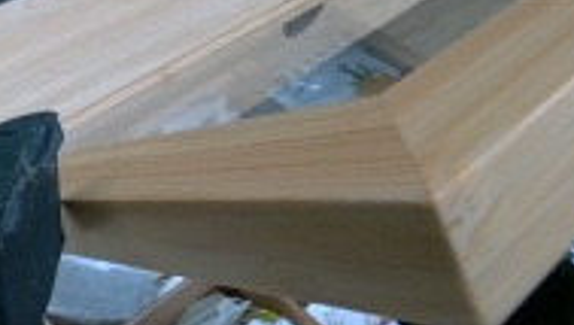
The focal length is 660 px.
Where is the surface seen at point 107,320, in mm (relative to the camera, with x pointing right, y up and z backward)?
(-62, -55, -220)

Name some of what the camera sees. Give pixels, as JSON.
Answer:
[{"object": "raised lid", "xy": [375, 171]}]

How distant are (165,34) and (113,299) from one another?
25.4 cm

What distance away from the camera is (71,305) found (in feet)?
0.72

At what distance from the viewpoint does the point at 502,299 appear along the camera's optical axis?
7.6 cm

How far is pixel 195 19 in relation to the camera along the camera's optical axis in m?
0.46

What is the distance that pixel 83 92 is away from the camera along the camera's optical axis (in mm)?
391

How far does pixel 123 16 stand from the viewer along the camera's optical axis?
1.474 feet

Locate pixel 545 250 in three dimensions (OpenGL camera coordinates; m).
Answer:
(0.028, -0.010, -0.080)

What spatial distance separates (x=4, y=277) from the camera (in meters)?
0.07

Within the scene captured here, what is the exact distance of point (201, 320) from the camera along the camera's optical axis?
222 millimetres

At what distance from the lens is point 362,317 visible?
0.24 meters
